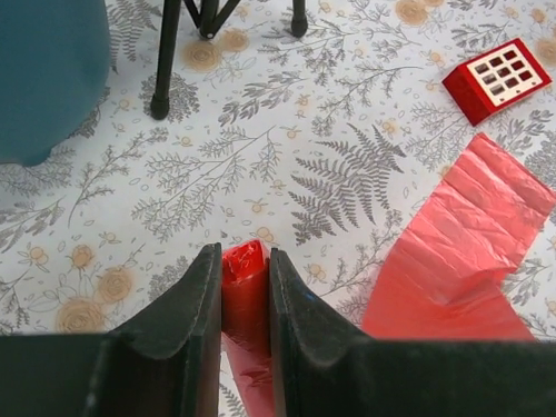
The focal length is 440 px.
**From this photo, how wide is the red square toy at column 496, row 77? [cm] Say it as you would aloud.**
six centimetres

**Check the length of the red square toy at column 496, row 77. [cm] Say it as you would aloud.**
ten centimetres

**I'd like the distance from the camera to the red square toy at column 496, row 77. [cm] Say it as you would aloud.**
forty-seven centimetres

